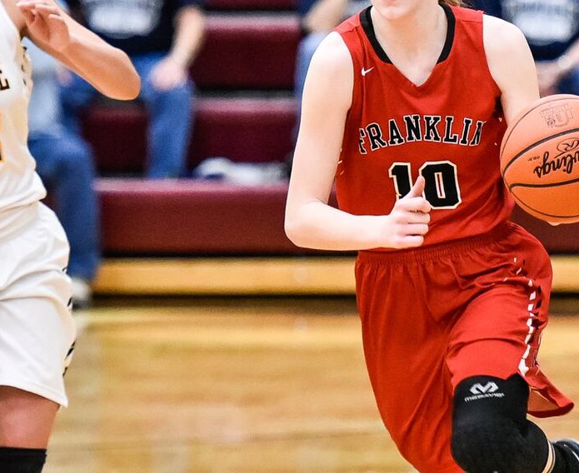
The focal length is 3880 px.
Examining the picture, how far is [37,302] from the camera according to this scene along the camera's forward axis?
26.6ft

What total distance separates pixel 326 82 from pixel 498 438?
0.90 metres

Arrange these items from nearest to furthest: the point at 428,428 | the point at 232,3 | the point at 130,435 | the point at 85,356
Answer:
the point at 428,428 < the point at 130,435 < the point at 85,356 < the point at 232,3

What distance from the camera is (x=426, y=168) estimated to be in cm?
750

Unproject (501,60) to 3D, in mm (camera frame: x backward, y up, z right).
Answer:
(-7520, 341, 410)

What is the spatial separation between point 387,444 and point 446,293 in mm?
4605

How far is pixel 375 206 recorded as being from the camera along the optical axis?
7.70 meters

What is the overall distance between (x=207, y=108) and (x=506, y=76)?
1113 cm

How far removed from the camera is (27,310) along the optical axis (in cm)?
808

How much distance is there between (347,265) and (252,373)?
252cm

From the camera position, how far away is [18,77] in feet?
26.8

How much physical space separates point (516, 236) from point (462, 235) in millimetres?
151

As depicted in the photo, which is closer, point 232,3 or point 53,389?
point 53,389

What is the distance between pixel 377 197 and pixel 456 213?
203 millimetres

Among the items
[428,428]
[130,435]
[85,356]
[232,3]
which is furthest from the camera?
[232,3]

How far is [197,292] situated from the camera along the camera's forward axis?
17588 mm

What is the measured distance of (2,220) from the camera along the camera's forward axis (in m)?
8.15

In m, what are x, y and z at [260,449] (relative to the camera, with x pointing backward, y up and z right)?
(-12.05, -0.66, -0.09)

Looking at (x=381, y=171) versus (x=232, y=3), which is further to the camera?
(x=232, y=3)

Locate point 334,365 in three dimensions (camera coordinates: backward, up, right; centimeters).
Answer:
(-1458, -48, 17)

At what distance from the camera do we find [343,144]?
7.67 metres

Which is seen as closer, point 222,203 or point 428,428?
point 428,428

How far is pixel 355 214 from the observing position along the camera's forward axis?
299 inches
